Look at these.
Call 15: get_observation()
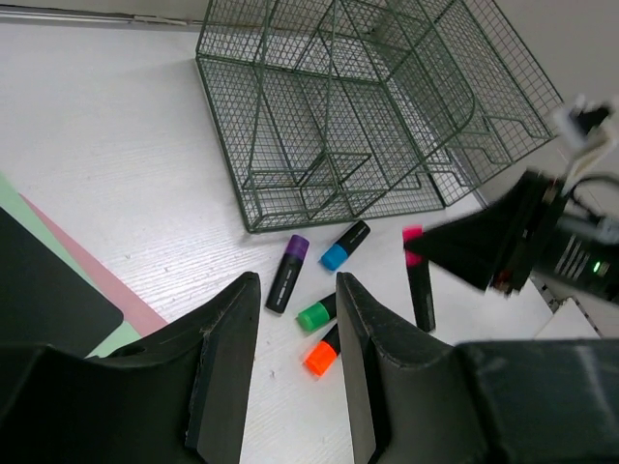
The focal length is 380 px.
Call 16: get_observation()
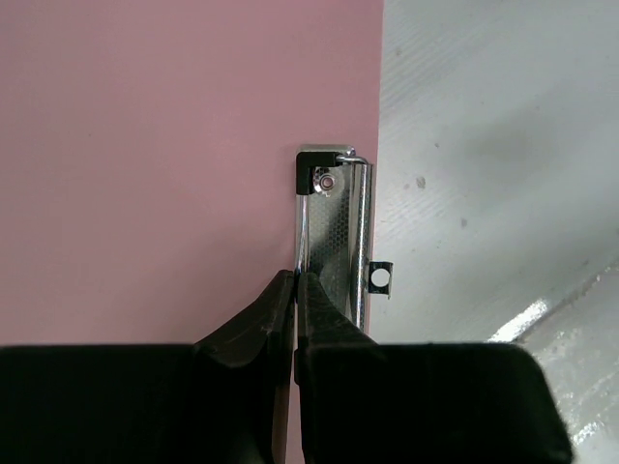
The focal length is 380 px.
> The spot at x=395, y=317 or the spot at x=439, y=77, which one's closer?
the spot at x=439, y=77
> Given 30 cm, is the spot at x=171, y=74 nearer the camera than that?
yes
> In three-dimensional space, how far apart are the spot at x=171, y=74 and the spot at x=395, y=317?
approx. 21.5 cm
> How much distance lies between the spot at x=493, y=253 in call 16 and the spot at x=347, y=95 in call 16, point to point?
approx. 20.1 cm
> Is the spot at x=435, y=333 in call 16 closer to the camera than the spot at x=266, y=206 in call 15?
yes
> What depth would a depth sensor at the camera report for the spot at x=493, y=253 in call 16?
approx. 28.2 cm
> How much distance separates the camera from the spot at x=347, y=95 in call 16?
approx. 13.7 cm
